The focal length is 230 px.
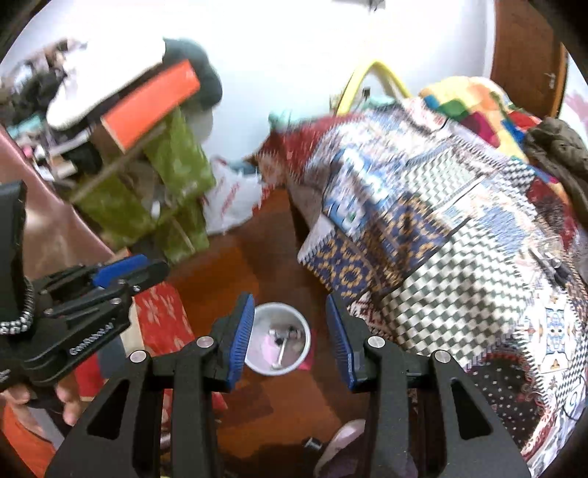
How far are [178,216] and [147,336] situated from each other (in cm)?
47.0

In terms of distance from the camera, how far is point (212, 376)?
0.064m

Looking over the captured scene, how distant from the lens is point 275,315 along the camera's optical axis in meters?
0.622

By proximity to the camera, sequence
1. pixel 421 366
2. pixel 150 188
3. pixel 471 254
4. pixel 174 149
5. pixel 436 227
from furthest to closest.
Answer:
pixel 150 188, pixel 174 149, pixel 436 227, pixel 471 254, pixel 421 366

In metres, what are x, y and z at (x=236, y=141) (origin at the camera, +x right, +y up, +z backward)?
(-0.259, 0.523, -1.068)

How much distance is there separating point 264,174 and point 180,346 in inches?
22.71

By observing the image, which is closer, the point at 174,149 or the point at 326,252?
the point at 326,252

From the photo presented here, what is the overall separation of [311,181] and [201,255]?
2.180 ft

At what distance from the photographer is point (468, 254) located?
271 millimetres

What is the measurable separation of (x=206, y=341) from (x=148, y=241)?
0.856 meters

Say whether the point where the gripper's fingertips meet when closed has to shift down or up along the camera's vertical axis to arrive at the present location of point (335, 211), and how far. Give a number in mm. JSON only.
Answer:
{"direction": "up", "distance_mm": 91}

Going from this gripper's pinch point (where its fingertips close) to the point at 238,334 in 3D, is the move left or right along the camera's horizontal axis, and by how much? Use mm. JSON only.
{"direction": "left", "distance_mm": 21}

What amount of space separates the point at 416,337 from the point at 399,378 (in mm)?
317

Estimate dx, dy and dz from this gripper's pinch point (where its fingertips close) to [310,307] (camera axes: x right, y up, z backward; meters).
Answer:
(0.080, -0.182, -0.622)

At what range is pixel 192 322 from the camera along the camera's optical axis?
77.5 centimetres

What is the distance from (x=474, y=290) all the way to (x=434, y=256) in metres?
0.090

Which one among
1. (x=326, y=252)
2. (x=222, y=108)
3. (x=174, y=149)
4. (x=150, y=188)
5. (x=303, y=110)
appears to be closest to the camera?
(x=326, y=252)

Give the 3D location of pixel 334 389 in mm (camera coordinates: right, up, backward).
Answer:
(147, -451, -585)

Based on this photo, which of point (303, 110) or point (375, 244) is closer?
point (375, 244)

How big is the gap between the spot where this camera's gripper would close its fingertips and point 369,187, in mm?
290

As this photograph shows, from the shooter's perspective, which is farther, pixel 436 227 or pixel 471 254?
pixel 436 227

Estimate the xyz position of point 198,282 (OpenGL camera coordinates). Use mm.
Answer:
(-361, -159, -868)

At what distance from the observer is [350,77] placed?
100.0 cm

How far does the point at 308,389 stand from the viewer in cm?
59.8

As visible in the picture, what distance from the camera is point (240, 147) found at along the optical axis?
3.624ft

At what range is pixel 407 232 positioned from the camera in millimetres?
331

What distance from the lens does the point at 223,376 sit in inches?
2.52
